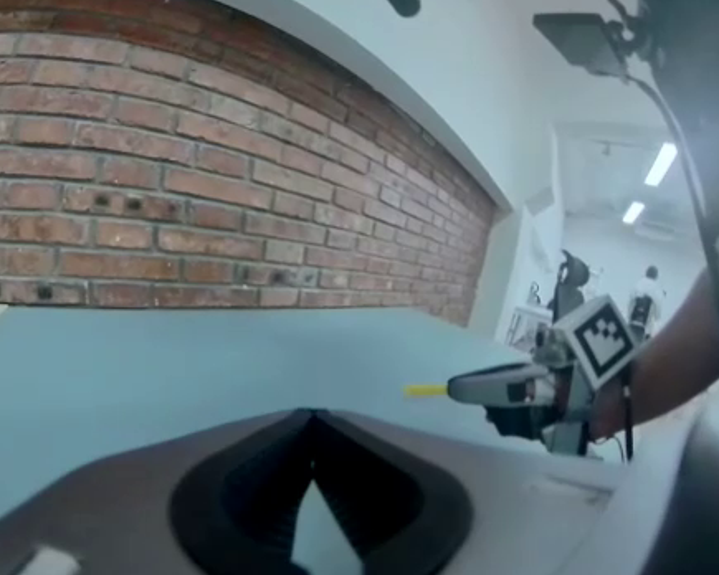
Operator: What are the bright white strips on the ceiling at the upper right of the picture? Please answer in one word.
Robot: Lights
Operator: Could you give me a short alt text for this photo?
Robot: Gripper holding a yellow stick near a brick wall
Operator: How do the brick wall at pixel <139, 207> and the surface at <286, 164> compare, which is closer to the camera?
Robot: the brick wall at pixel <139, 207>
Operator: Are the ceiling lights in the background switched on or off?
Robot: Switched on
